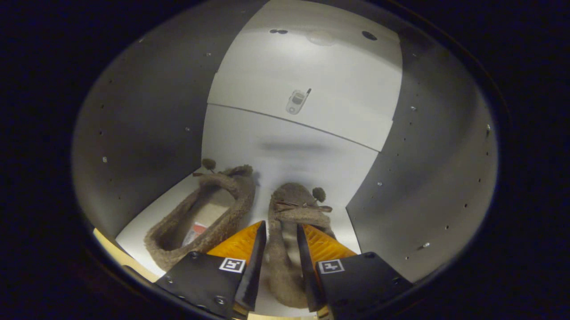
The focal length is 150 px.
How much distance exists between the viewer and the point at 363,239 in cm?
18.1

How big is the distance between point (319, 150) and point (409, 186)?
15.9cm

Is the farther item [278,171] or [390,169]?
[278,171]

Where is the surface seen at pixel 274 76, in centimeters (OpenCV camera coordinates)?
(-2.2, -16.9, 19.6)

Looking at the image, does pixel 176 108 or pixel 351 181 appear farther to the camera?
pixel 351 181

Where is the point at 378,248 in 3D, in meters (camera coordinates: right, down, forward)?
(0.123, 0.129, 0.138)

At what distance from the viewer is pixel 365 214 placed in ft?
0.693

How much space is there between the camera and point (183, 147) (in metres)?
0.202

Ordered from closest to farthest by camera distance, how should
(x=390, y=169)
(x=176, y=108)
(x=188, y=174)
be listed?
1. (x=176, y=108)
2. (x=390, y=169)
3. (x=188, y=174)

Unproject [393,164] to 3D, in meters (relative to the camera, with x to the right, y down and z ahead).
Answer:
(0.161, -0.002, 0.182)

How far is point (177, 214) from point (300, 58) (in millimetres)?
306

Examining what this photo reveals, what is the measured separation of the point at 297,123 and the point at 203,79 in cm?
18.9

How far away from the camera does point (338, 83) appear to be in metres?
0.193

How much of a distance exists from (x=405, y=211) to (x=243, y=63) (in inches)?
13.99

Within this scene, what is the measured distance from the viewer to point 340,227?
224 millimetres

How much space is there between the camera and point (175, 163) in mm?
190

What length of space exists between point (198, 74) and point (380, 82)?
1.015 ft

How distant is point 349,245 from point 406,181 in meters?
0.140

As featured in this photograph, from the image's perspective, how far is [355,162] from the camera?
0.245 metres

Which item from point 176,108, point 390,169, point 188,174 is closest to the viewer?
point 176,108

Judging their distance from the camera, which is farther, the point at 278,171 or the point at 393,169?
the point at 278,171

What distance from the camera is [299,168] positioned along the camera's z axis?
26.1cm

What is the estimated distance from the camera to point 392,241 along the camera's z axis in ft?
0.402
